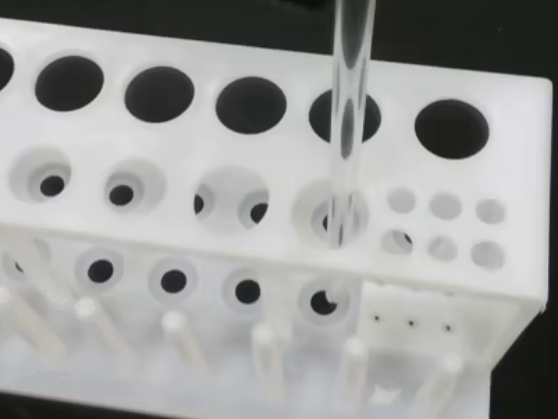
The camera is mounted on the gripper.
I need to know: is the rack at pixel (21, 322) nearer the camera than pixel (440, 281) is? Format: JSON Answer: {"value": false}
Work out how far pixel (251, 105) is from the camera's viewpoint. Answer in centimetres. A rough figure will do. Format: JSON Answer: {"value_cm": 36}
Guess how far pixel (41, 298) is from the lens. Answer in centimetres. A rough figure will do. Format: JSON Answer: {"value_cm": 32}
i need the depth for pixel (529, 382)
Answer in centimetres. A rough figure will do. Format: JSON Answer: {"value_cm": 31}
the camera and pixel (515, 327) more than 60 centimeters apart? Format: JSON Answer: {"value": false}
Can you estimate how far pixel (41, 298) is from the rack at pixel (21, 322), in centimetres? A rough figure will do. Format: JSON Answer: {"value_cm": 5}
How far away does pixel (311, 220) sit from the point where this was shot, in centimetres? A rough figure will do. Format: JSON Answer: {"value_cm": 26}
